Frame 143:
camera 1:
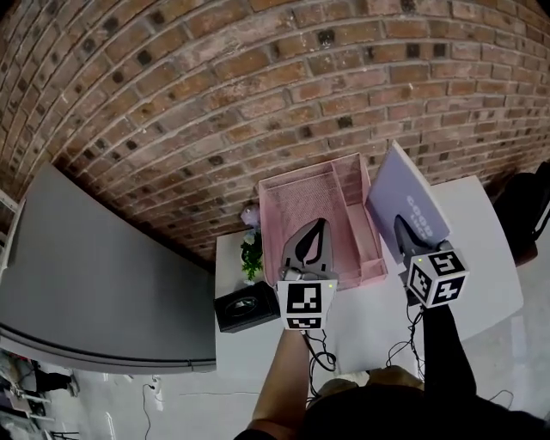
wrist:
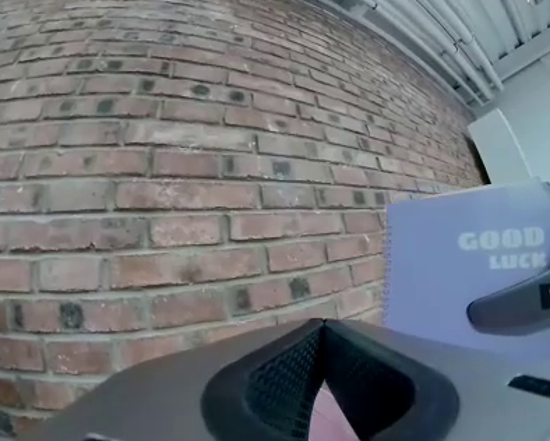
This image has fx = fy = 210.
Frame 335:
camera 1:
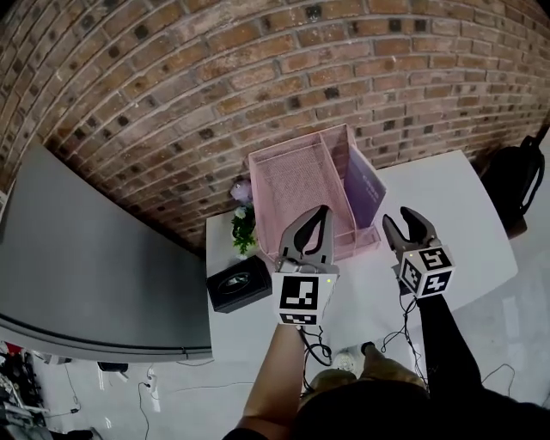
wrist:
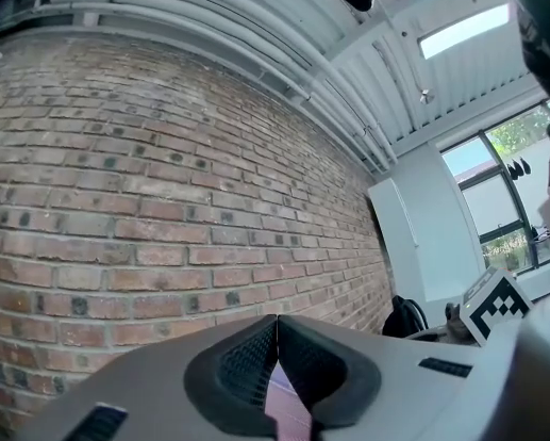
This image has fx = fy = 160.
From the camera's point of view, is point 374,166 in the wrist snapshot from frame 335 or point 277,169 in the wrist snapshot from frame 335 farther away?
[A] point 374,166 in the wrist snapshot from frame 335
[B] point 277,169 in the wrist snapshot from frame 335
A
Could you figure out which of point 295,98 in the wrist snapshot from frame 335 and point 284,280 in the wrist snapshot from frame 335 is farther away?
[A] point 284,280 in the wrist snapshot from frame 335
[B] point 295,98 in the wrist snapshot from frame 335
B
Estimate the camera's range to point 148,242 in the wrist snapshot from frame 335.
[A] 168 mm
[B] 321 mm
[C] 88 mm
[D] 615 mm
B
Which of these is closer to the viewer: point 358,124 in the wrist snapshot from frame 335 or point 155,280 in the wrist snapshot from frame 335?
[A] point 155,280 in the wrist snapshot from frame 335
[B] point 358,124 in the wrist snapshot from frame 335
A
